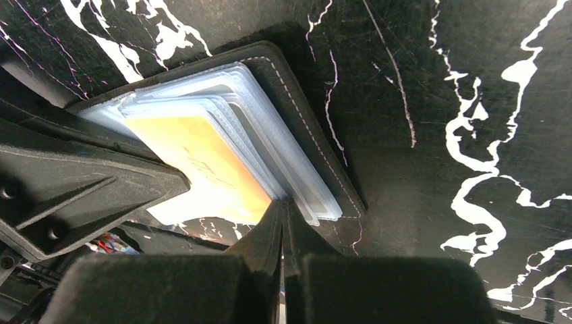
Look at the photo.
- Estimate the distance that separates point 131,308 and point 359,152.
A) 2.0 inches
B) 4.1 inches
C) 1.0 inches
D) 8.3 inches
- B) 4.1 inches
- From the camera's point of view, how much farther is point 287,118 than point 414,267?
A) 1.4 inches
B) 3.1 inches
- B) 3.1 inches
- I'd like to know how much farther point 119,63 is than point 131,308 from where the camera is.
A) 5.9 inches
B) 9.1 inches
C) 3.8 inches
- C) 3.8 inches
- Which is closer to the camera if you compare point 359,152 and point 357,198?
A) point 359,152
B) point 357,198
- A) point 359,152
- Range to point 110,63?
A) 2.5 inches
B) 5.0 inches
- B) 5.0 inches
